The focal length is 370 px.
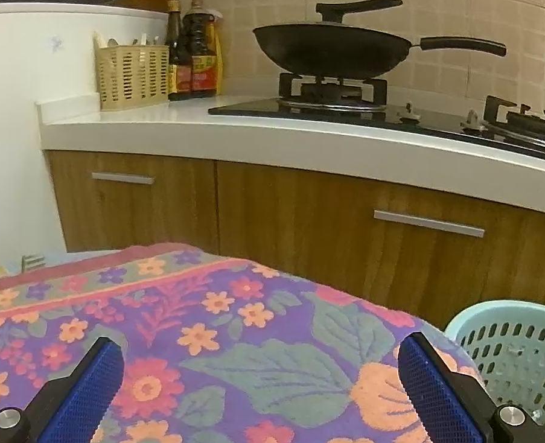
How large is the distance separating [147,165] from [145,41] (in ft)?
1.389

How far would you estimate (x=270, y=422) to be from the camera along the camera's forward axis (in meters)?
0.190

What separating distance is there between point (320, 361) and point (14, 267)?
1.095ft

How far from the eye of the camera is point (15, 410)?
0.061 metres

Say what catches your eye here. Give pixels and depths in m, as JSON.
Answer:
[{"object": "floral cloth", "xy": [202, 384], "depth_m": 0.216}]

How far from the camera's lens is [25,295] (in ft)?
0.948

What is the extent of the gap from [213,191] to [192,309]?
0.277 metres

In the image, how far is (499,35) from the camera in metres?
0.747

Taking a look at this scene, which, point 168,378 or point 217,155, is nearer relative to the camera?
point 168,378

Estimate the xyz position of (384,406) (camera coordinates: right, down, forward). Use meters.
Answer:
(0.068, 0.111, 0.198)

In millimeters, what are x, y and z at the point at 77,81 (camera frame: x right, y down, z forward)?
(-418, -308, 685)

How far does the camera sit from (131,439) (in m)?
0.173

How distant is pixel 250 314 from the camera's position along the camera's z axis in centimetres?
28.2

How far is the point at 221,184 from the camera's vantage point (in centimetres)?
52.9

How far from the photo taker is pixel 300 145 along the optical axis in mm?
450

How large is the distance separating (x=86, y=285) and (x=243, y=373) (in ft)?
0.591

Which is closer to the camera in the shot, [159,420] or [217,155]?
[159,420]

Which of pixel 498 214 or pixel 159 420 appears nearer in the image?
pixel 159 420
